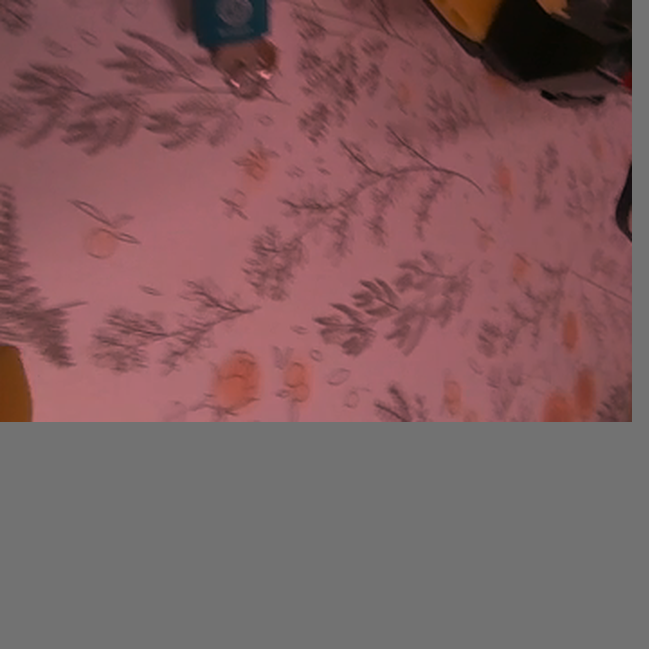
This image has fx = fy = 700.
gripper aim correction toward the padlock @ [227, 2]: left: 30 mm and up: 9 mm
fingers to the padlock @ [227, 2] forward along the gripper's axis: 139 mm
